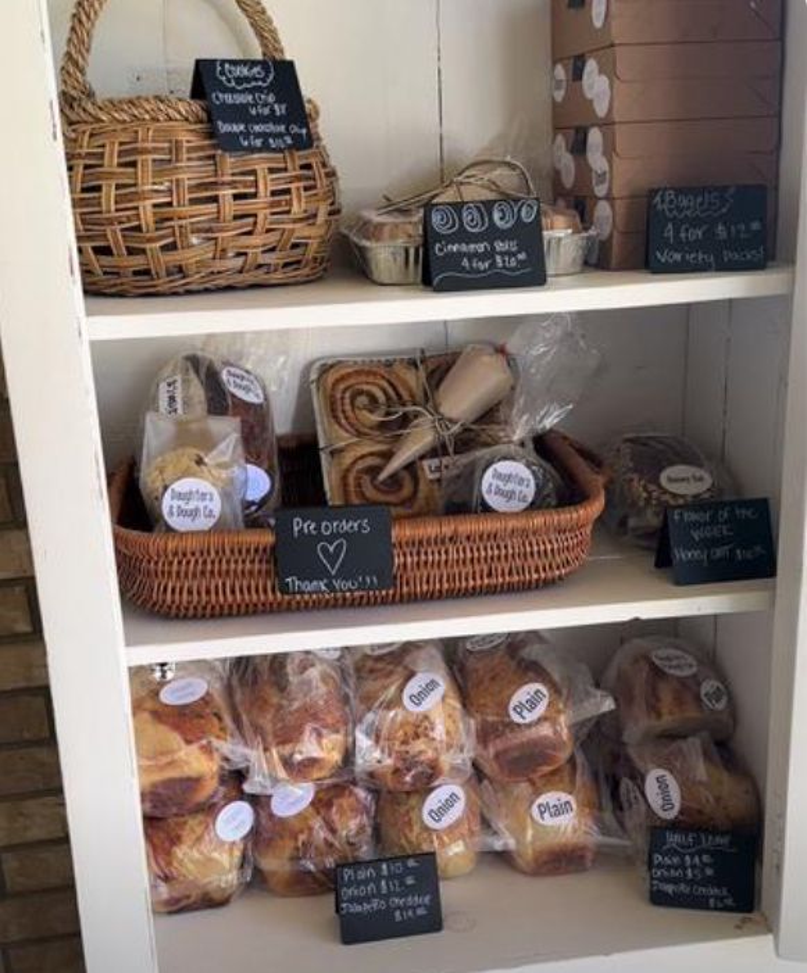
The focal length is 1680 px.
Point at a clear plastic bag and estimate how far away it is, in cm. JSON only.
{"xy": [525, 703], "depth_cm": 169.6}
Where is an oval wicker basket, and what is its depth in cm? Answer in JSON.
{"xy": [414, 542], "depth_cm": 152.6}
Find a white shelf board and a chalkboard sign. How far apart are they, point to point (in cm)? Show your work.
White shelf board: at (409, 304), depth ≈ 144.4 cm
Chalkboard sign: at (484, 244), depth ≈ 147.1 cm
Offset in the image plane ≈ 8.6 cm
Depth offset = 147.1 - 144.4 = 2.7 cm
Straight-line distance = sqrt(offset in the image plane^2 + depth offset^2) = sqrt(8.6^2 + 2.7^2) = 9.0 cm
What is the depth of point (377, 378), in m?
1.677
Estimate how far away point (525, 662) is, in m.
1.733
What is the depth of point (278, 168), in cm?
149.0
